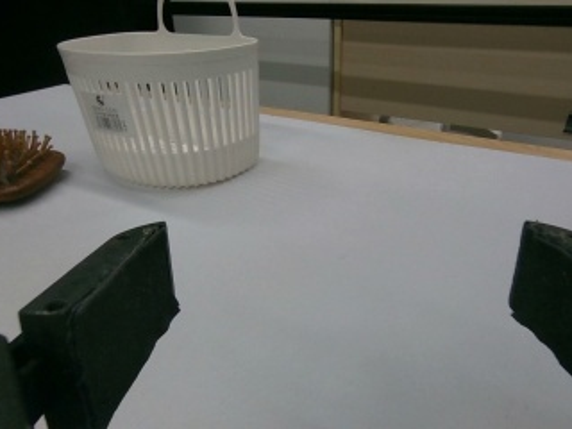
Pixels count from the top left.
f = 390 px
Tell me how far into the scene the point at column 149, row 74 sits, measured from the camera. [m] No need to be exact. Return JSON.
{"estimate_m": 0.26}
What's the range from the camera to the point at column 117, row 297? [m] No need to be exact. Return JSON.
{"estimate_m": 0.07}
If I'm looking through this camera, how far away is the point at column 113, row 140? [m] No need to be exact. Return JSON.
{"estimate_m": 0.30}
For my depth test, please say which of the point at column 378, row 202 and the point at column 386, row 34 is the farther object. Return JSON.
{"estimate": "point at column 386, row 34"}
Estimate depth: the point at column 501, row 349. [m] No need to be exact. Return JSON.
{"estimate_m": 0.16}
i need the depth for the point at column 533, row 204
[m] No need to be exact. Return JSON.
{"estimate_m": 0.27}
